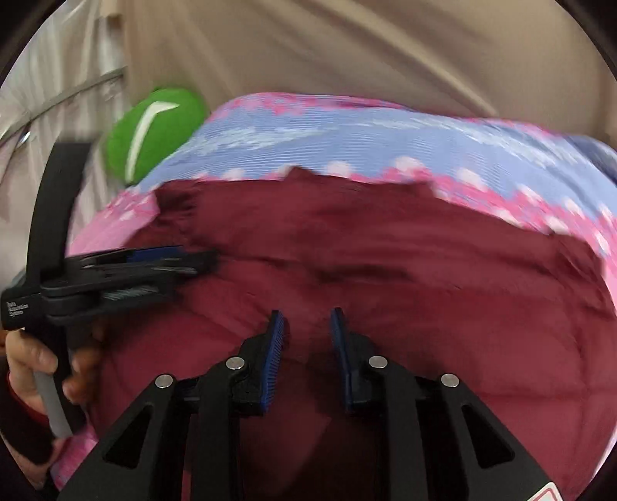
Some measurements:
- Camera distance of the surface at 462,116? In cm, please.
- 37.9 cm
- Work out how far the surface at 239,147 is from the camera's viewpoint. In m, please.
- 0.485 m
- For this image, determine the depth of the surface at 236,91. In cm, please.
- 52.8 cm
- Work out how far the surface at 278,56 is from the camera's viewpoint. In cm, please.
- 40.4 cm
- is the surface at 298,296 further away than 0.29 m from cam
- Nope
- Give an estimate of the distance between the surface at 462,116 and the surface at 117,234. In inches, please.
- 31.3 in
